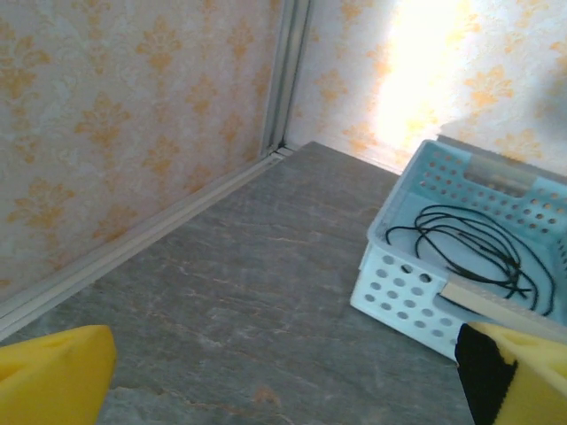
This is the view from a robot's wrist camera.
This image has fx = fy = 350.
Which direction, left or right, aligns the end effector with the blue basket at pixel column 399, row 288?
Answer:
right
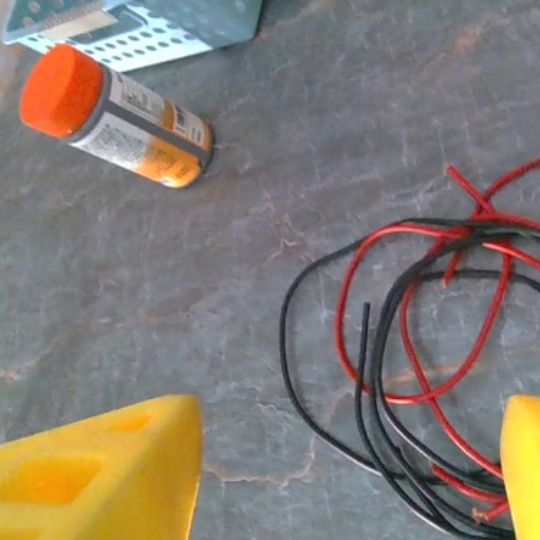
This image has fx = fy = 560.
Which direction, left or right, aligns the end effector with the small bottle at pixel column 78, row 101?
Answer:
left
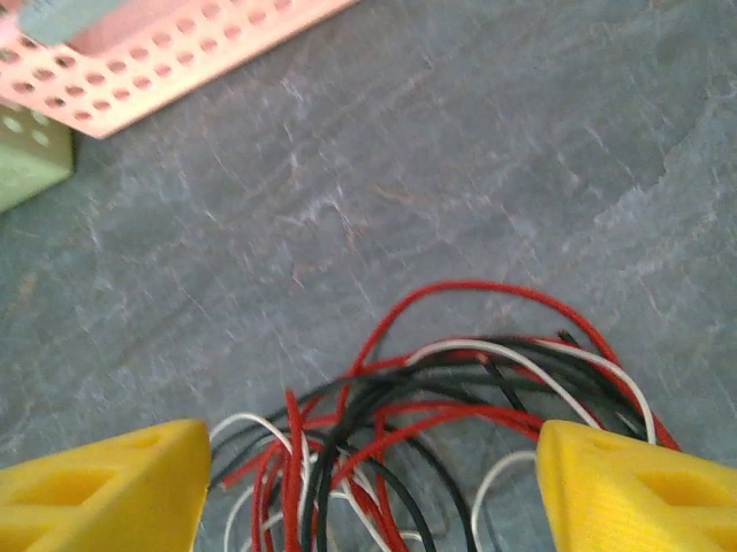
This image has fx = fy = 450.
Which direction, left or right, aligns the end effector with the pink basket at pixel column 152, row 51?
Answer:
left
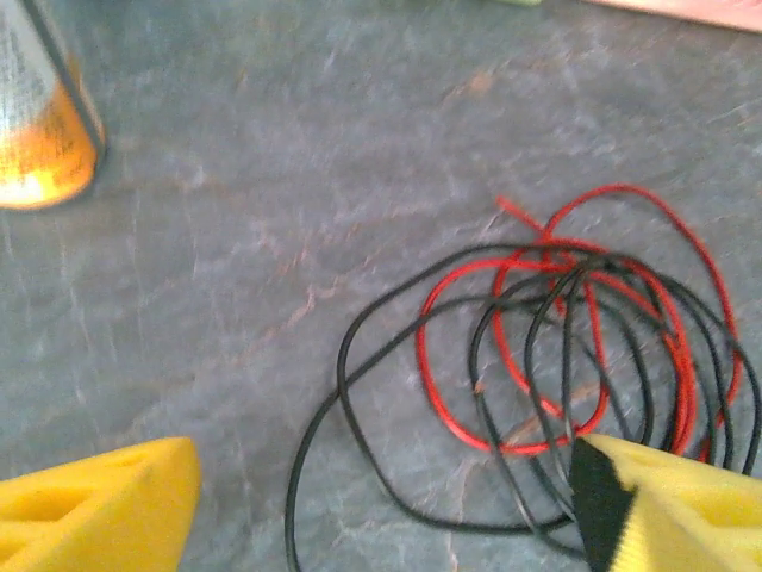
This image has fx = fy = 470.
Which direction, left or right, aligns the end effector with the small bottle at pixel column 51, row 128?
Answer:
left
